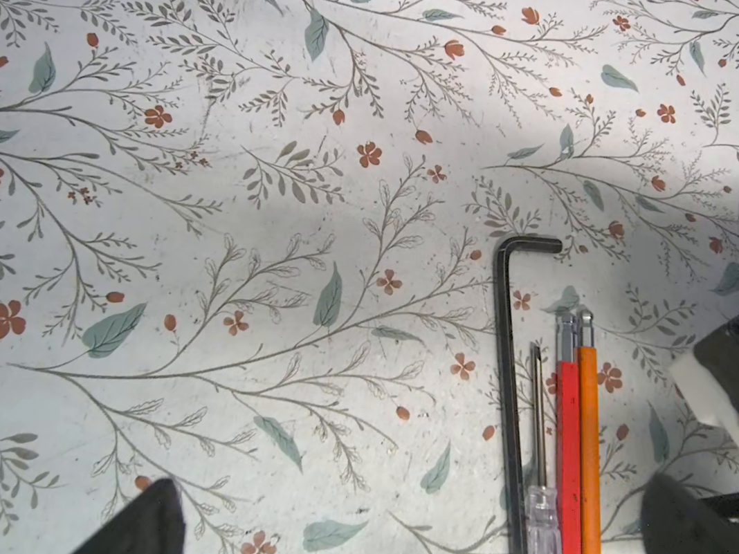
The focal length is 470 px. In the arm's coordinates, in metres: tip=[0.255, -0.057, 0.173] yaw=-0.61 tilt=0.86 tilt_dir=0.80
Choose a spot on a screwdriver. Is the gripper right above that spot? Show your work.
Screwdriver: at (541, 501)
Where the gripper would land: (349, 464)
Offset right in the image ≈ 0.102 m
Offset up in the image ≈ -0.018 m
Image right, in the arm's axes = (cos(yaw), sin(yaw)) = (cos(-0.61), sin(-0.61)) = (0.820, -0.573)
Image up, in the arm's axes = (-sin(yaw), cos(yaw)) = (0.573, 0.820)
Move = offset right × image right + offset up × image up = 0.102 × (0.820, -0.573) + (-0.018) × (0.573, 0.820) = (0.073, -0.073) m
Goal = tip + move = (0.255, -0.057) + (0.073, -0.073) = (0.328, -0.130) m
Distance to move = √(0.073² + (-0.073)²) = 0.103 m
Lined up (within 0.02 m)? 0.103 ≥ 0.02, so no
